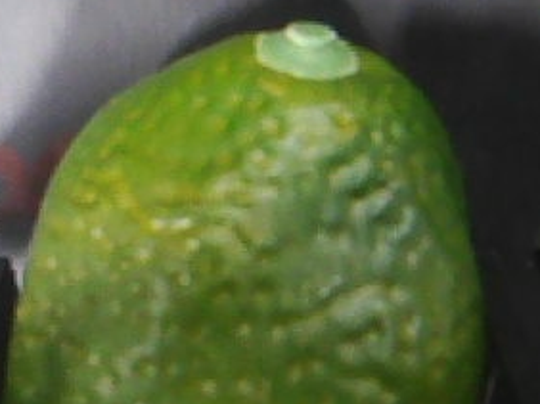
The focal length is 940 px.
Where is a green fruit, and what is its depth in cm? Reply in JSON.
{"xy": [246, 368], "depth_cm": 9.0}
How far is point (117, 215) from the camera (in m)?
0.095
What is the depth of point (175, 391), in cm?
9.0
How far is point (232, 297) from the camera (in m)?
0.090
